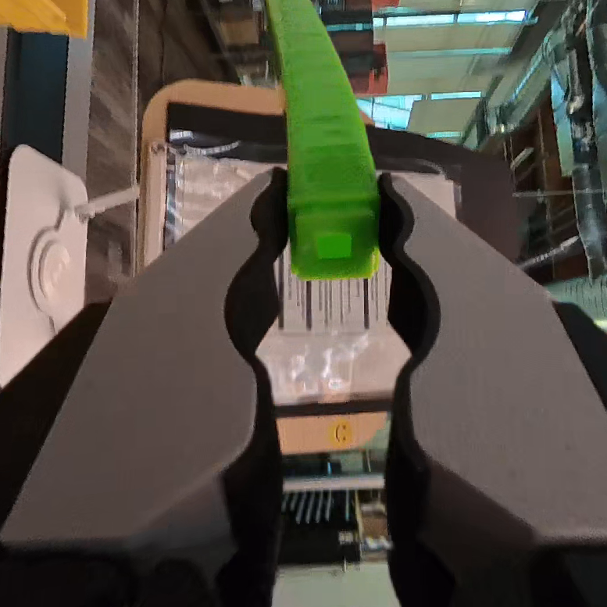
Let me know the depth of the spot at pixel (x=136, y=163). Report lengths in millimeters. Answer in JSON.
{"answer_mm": 3067}
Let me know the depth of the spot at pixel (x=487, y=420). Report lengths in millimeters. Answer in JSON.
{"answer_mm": 77}
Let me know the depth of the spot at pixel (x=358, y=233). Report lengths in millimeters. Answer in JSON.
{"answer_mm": 129}
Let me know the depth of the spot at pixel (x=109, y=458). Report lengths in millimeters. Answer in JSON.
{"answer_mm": 76}
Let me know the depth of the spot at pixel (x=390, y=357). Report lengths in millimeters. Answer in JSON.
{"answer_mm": 613}
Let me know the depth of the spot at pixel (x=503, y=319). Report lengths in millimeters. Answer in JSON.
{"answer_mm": 90}
